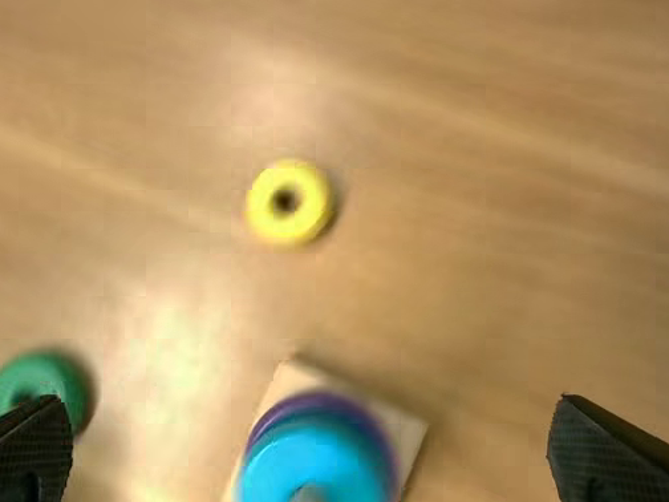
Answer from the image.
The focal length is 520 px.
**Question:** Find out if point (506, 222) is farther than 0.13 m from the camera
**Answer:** yes

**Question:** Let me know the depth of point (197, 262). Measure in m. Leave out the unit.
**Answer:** 0.310

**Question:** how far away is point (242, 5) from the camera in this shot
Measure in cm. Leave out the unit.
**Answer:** 32.6

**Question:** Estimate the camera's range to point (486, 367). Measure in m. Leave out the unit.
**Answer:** 0.291

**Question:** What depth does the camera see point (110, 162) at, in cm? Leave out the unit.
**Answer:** 32.1

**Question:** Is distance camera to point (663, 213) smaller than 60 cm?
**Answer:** yes

